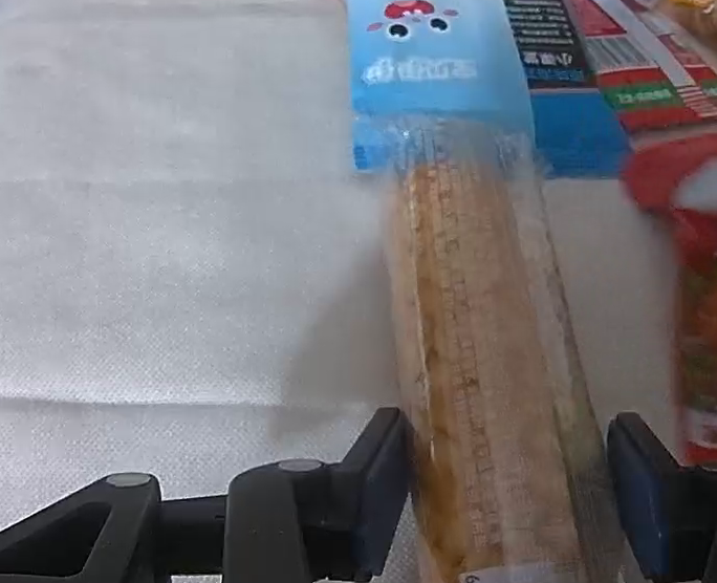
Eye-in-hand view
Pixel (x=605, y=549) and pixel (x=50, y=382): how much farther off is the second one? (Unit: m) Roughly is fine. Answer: 0.06m, approximately.
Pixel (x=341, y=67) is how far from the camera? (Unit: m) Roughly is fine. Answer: I'd say 0.26m.
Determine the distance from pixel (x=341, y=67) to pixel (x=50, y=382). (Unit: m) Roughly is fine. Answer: 0.15m
